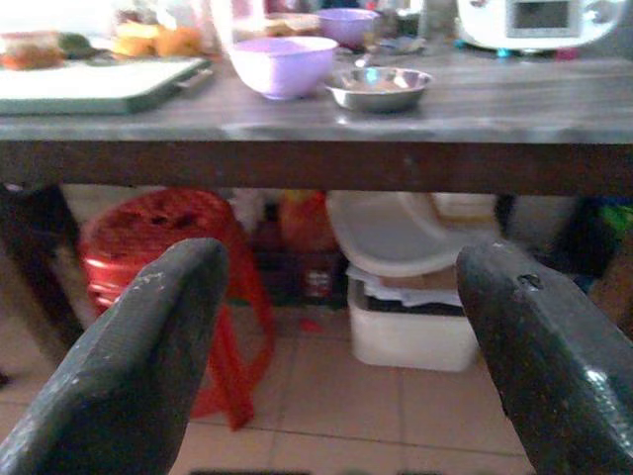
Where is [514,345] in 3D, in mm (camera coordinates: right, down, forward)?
(36, 20, 73)

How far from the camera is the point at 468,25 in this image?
0.707 metres

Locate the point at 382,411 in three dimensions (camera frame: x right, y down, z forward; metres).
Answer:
(0.142, 0.391, 0.909)

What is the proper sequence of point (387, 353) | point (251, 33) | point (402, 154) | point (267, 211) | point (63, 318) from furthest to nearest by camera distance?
point (267, 211) > point (387, 353) > point (63, 318) > point (251, 33) > point (402, 154)

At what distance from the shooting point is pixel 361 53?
77.2 cm

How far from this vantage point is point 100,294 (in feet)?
2.269

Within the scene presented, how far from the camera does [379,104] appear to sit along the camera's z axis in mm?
443

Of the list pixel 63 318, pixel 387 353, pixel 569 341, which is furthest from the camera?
pixel 387 353

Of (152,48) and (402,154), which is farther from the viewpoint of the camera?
(152,48)

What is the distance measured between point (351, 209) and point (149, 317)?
0.992 m

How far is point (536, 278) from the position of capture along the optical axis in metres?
0.075

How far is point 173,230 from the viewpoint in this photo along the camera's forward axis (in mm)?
730

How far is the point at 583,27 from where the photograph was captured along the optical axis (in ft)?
2.209

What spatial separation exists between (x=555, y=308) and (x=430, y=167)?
0.409 meters

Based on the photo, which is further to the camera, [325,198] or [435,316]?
[325,198]

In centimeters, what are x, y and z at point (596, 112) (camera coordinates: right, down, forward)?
(30.1, -13.6, 43.6)

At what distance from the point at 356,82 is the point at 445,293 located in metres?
0.517

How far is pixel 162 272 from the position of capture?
75 mm

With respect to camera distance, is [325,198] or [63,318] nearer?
[63,318]

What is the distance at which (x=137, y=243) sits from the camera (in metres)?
0.697

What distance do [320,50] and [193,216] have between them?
417mm

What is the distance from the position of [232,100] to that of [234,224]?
305 mm

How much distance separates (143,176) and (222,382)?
0.465m
